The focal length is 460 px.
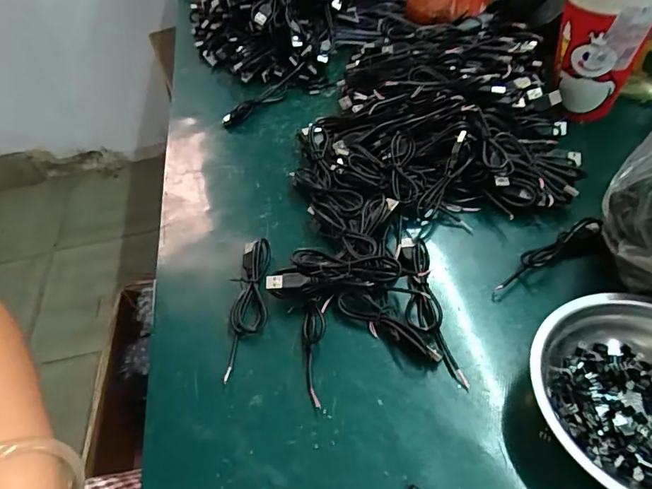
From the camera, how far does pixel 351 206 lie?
0.40 m

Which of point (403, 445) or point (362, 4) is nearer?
point (403, 445)

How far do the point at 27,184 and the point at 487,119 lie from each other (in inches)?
67.16

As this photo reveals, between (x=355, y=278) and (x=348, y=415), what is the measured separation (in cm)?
9.8

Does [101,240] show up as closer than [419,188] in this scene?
No

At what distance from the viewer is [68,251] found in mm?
1417

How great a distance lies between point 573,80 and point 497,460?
365mm

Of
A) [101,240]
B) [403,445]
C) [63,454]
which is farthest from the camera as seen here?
[101,240]

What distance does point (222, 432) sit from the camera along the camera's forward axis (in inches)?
11.55

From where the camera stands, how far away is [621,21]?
0.39 metres

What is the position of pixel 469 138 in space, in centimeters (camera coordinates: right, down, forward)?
(13.1, -9.7, 42.3)

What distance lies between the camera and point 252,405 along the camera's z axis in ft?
1.00

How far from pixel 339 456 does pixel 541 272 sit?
21.7cm

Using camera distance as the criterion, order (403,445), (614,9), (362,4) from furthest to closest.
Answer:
1. (362,4)
2. (614,9)
3. (403,445)

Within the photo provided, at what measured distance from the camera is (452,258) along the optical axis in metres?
0.38

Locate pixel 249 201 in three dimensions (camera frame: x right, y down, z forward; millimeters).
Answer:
(-73, -41, 436)

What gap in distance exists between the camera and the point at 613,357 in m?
0.30

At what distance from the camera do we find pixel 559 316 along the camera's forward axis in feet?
0.95

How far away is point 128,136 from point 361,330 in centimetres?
149.5

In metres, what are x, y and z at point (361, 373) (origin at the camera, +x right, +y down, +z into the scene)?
(0.024, 0.088, 0.316)

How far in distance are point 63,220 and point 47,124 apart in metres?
0.33

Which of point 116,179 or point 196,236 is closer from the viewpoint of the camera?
point 196,236

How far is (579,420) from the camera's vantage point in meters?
0.28
